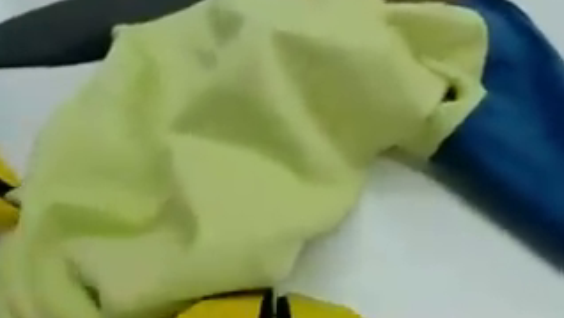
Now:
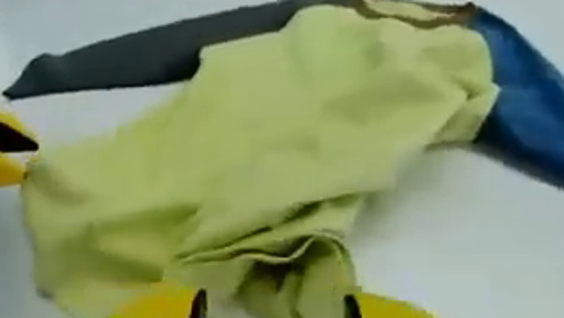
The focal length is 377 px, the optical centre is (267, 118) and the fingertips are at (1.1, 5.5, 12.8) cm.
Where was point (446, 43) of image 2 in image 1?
[422, 22]
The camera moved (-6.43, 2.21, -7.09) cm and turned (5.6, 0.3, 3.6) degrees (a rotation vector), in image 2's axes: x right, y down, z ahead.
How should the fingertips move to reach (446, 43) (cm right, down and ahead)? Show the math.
Match in image 1: (422, 22)
Lens distortion: too large to triangulate
Estimated depth ≈ 27.8 cm
Right of the camera ≈ 14.5 cm
Down from the camera ≈ -6.1 cm
From the fingertips = (right, down, depth) − fingertips = (14.5, -6.1, 27.8) − (1.1, 5.5, 12.8) = (13.4, -11.6, 15.0) cm
Would closing now pinch that exact spot? no
